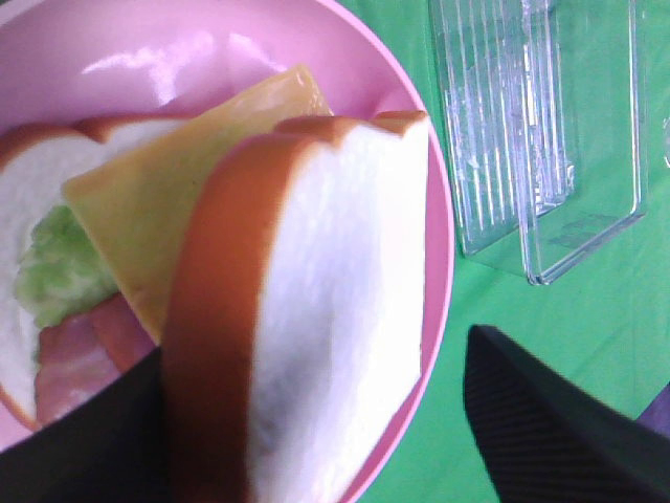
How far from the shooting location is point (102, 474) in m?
0.070

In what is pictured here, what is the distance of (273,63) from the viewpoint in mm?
194

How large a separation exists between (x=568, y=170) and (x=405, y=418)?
226mm

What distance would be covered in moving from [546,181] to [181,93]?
0.259 metres

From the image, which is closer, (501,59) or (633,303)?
(501,59)

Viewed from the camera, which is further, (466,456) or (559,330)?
(559,330)

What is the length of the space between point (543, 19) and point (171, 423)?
331 millimetres

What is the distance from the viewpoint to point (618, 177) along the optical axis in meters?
0.339

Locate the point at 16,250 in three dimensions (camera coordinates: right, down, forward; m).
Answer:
(-0.083, 0.006, 0.137)

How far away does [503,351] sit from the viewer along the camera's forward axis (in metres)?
0.102

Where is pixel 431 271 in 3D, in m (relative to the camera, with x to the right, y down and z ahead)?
(0.046, 0.020, 0.242)

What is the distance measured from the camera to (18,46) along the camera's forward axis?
0.431 feet

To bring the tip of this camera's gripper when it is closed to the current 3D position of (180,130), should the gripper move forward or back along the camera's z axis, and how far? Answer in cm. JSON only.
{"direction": "forward", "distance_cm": 3.5}

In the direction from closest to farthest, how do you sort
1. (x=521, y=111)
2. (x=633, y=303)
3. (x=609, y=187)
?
1. (x=521, y=111)
2. (x=609, y=187)
3. (x=633, y=303)

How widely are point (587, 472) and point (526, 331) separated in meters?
0.302

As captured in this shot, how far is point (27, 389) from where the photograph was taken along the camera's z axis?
0.140 m

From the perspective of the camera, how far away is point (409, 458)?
0.285m

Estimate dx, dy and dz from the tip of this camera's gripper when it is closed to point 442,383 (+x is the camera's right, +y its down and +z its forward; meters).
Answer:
(0.063, 0.057, 0.176)

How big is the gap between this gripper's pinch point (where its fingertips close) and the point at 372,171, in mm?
47

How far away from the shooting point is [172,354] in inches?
3.47

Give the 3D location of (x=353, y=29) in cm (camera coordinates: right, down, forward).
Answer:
(0.7, -7.3, 19.1)

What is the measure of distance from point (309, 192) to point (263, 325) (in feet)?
0.087

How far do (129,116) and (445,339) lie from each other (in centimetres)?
21.0

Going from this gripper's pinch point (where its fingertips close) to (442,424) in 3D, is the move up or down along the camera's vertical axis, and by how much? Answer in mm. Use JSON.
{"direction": "down", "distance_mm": 82}

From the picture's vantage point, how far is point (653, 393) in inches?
20.50

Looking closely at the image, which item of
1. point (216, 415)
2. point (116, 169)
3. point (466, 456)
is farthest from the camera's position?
point (466, 456)

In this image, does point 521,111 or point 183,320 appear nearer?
point 183,320
